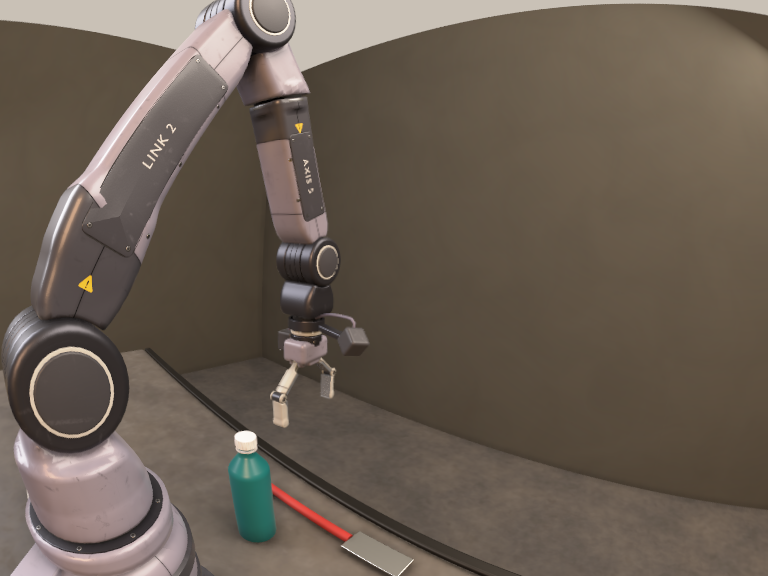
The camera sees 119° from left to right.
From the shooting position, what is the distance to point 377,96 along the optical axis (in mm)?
2322

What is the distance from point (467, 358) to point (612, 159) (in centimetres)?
134.1

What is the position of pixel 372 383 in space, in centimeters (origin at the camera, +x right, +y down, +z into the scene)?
(-8.0, 66.4, 251.8)

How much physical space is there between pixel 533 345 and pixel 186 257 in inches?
98.94

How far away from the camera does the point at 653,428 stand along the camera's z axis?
4.683 feet

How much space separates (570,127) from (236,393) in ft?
8.928

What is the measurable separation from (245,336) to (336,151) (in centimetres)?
178.8

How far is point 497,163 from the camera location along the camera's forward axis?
1873 millimetres

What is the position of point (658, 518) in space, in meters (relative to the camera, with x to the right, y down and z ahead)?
(1.318, 1.106, 1.186)

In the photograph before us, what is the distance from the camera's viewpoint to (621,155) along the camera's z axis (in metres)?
1.466

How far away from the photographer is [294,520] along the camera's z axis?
0.503 meters

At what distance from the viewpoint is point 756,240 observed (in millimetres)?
1077

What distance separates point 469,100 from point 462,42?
1.388ft

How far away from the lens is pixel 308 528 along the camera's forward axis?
489 mm

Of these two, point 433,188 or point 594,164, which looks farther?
point 433,188

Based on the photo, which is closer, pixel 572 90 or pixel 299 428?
pixel 572 90

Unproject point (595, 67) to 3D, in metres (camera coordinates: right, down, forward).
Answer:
(1.098, -1.144, 1.466)

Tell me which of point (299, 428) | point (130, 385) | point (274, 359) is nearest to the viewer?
point (130, 385)

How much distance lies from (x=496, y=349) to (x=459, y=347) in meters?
0.229

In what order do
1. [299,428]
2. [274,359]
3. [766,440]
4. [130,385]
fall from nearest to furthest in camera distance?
[130,385] < [766,440] < [299,428] < [274,359]

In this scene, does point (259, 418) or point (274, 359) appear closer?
point (259, 418)

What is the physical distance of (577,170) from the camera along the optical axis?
1614 millimetres

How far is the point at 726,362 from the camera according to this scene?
1196 mm
